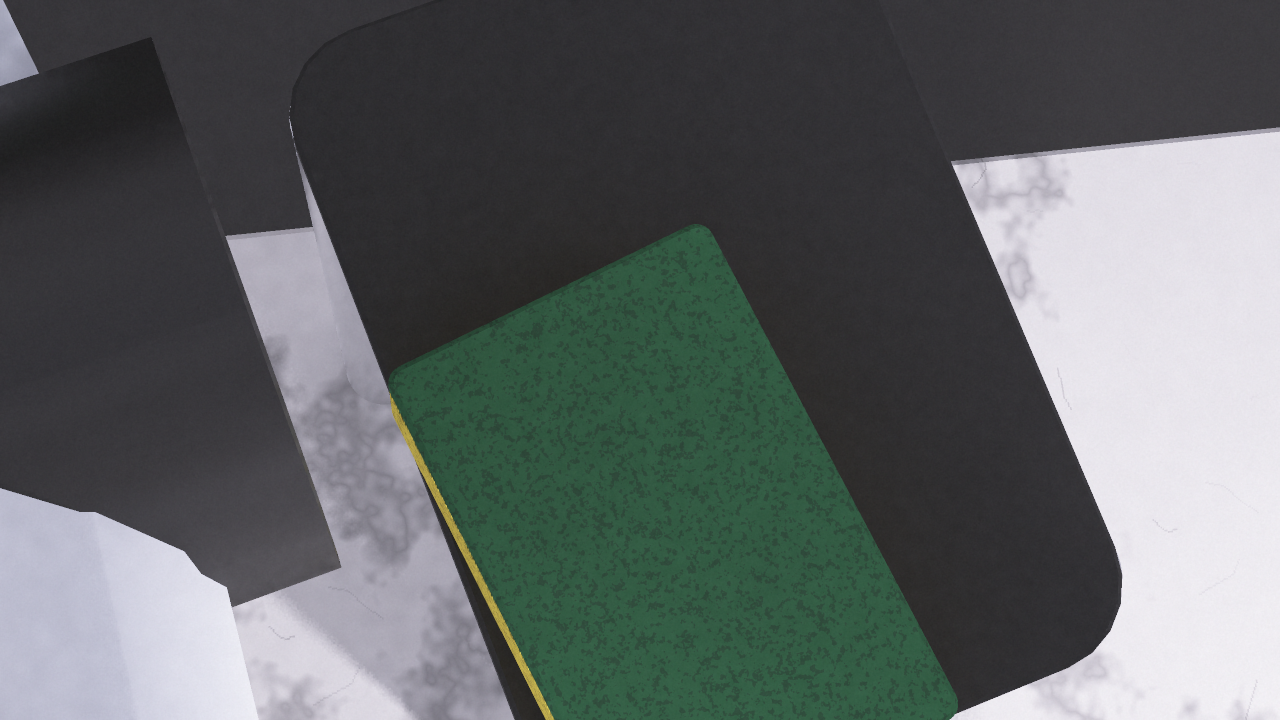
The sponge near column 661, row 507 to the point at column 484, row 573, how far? 34 millimeters
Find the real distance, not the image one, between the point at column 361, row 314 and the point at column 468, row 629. 280 millimeters
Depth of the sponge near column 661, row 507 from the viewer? 412 millimeters
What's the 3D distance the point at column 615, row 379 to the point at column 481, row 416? 25 millimeters
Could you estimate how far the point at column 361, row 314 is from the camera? 448 millimeters
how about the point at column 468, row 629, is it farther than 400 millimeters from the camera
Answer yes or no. Yes
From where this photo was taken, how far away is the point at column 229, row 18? 1543 millimeters
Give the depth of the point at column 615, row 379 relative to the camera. 416 millimeters
